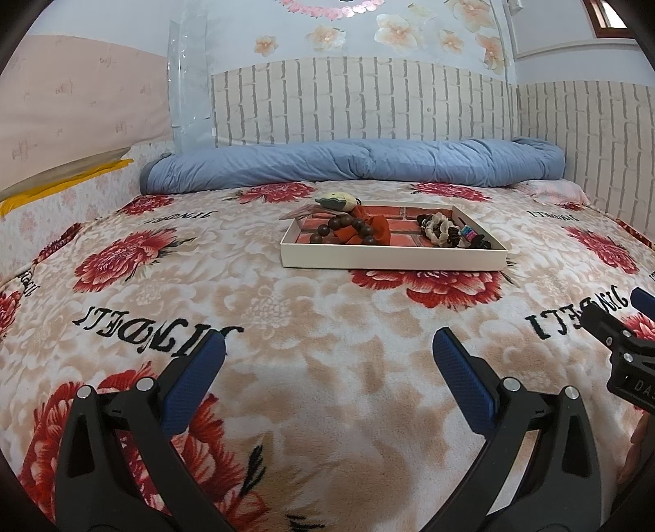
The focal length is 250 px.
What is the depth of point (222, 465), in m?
0.11
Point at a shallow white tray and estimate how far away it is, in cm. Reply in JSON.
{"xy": [392, 260], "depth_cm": 32.5}
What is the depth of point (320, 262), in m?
0.34
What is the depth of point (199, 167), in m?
0.88
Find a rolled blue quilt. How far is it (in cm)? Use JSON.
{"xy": [356, 163], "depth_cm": 87.6}
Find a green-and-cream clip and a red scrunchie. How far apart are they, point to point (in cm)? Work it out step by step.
Green-and-cream clip: pixel (336, 202), depth ~ 37.8 cm
Red scrunchie: pixel (373, 222), depth ~ 36.5 cm
Gap in the image plane ~ 6.3 cm
Depth gap = 37.8 - 36.5 = 1.3 cm
Total distance = sqrt(gap in the image plane**2 + depth gap**2) = sqrt(6.3**2 + 1.3**2) = 6.4 cm
